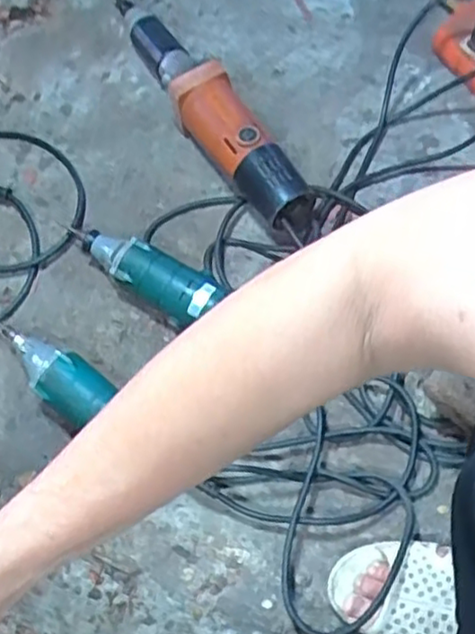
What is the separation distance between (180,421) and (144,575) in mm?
366

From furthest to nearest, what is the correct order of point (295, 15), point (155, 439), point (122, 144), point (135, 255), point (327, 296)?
point (295, 15), point (122, 144), point (135, 255), point (155, 439), point (327, 296)

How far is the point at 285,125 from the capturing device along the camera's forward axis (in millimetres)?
790

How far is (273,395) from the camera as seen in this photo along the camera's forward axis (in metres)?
0.272

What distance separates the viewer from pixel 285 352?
0.868 feet

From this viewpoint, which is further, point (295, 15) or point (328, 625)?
point (295, 15)

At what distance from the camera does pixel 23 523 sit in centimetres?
29.9

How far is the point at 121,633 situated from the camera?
57.6cm

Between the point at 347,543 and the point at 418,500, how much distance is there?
0.073 m

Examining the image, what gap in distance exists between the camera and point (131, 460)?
11.47 inches

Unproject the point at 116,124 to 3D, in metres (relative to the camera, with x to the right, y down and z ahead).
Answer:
(-0.140, -0.221, 0.803)

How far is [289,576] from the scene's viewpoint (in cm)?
58.5

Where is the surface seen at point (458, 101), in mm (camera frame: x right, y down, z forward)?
(242, -236, 761)

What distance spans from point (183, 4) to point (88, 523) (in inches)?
29.69

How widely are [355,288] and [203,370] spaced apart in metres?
0.070

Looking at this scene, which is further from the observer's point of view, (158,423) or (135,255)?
(135,255)

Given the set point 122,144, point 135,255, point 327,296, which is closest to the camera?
point 327,296

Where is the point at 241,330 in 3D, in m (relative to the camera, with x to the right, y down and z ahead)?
(0.002, 0.005, 0.271)

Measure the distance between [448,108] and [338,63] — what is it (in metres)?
0.141

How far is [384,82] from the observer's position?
786mm

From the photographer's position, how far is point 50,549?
0.988ft

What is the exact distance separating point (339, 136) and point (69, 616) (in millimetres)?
563

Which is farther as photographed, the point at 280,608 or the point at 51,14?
the point at 51,14
